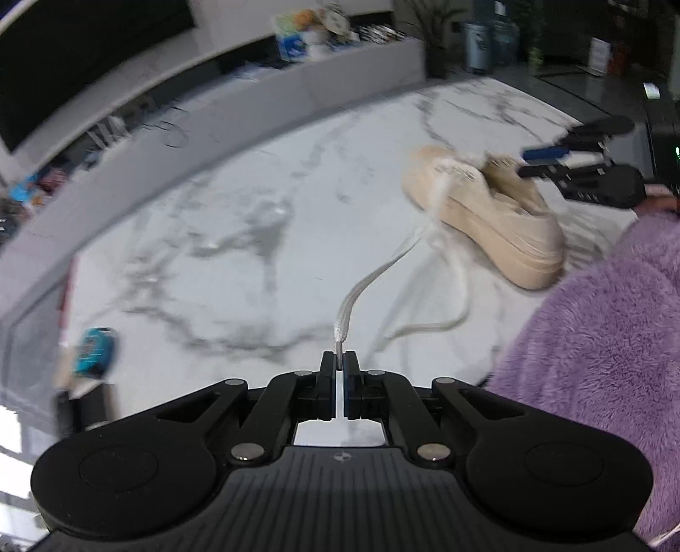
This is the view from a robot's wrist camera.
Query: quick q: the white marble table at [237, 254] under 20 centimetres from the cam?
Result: No
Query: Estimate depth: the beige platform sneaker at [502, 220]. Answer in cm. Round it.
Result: Around 28 centimetres
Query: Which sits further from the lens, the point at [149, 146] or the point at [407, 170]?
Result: The point at [149, 146]
